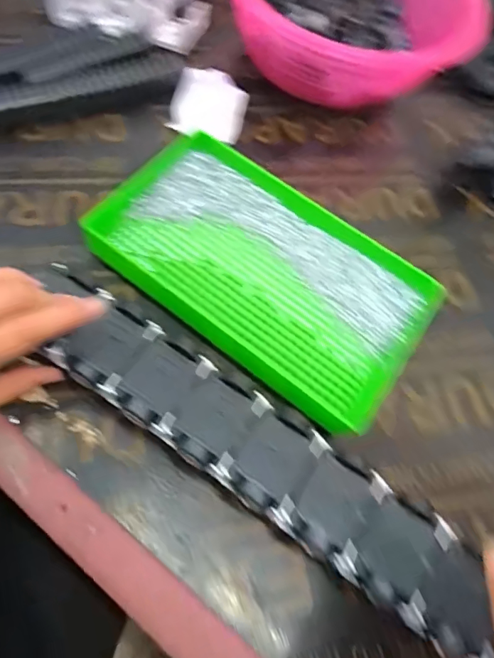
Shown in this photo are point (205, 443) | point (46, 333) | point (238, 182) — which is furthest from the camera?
point (238, 182)

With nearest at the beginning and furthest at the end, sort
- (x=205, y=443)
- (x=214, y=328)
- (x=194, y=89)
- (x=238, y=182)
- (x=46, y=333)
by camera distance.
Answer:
1. (x=46, y=333)
2. (x=205, y=443)
3. (x=214, y=328)
4. (x=238, y=182)
5. (x=194, y=89)

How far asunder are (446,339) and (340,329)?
0.309 ft

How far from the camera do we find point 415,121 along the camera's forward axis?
1.693 feet

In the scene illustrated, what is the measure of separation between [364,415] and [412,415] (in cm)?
6.5

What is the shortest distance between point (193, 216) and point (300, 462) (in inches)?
8.43

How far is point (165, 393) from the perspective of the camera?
11.91 inches

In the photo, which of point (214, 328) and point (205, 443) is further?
point (214, 328)

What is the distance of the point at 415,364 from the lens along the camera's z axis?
1.309 ft

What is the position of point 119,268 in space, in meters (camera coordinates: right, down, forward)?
(-0.099, -0.047, 0.351)

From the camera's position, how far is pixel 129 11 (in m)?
0.48

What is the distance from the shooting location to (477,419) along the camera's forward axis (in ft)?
1.30

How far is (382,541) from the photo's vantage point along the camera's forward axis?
299mm

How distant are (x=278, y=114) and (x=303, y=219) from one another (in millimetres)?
158

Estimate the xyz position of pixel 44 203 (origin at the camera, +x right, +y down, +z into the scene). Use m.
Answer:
(-0.175, -0.108, 0.382)

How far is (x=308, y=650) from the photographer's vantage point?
11.88 inches

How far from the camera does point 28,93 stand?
1.296 ft

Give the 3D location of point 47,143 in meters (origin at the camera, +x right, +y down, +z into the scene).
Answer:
(-0.187, -0.174, 0.413)

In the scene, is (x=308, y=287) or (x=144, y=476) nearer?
(x=144, y=476)

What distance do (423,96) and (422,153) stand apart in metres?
0.08

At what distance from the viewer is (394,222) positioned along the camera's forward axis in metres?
0.47

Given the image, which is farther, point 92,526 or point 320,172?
point 320,172

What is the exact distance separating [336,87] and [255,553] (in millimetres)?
419
